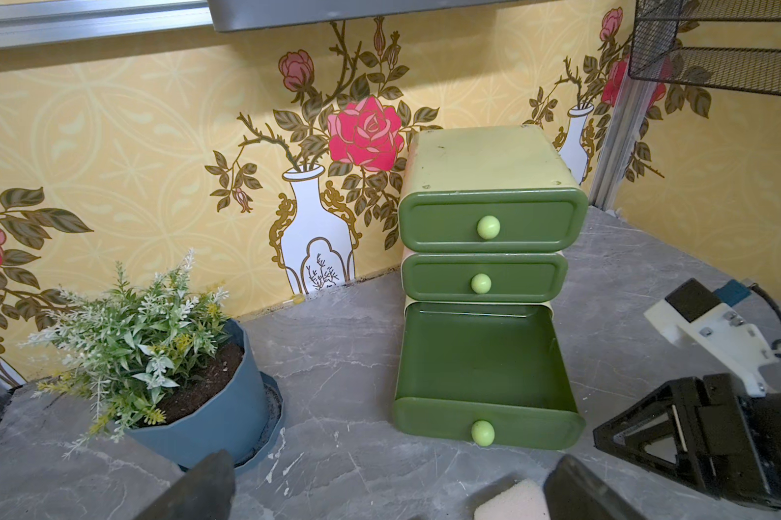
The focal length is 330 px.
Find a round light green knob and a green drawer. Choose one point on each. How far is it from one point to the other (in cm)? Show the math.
Round light green knob: at (487, 228), depth ≈ 35.2 cm
Green drawer: at (524, 277), depth ≈ 37.9 cm
Difference across the image ≈ 7.0 cm
Depth difference = 37.9 - 35.2 = 2.7 cm
Straight-line distance = √(difference across the image² + depth difference²) = √(7.0² + 2.7²) = 7.5 cm
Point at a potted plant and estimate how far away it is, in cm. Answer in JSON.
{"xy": [160, 357], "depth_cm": 27.6}
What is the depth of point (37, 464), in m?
0.406
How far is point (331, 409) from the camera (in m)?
0.429
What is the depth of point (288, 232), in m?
0.556
